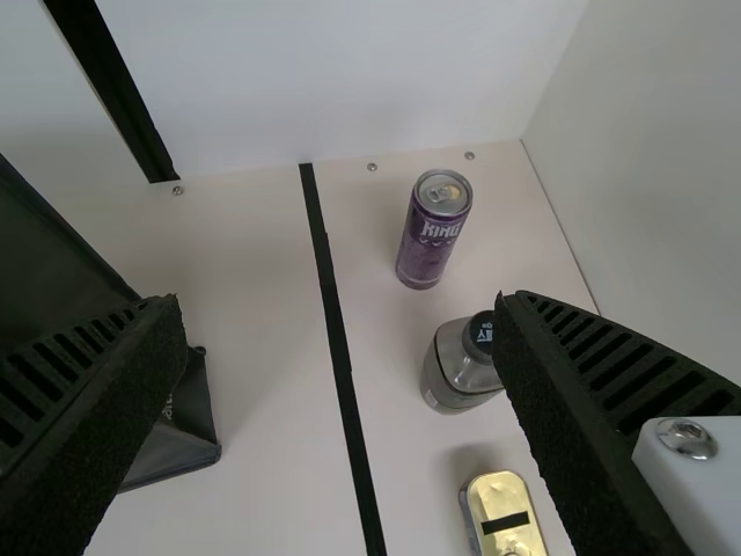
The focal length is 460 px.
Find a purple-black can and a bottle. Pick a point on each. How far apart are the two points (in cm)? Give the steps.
Purple-black can: at (441, 202), depth ≈ 41.2 cm
Bottle: at (459, 373), depth ≈ 36.4 cm
Offset across the image ≈ 14.5 cm
Depth offset = 41.2 − 36.4 = 4.8 cm
Total distance = √(offset across the image² + depth offset²) = √(14.5² + 4.8²) = 15.3 cm
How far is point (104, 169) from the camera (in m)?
0.56
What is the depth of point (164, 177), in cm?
58.7
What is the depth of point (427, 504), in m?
0.43
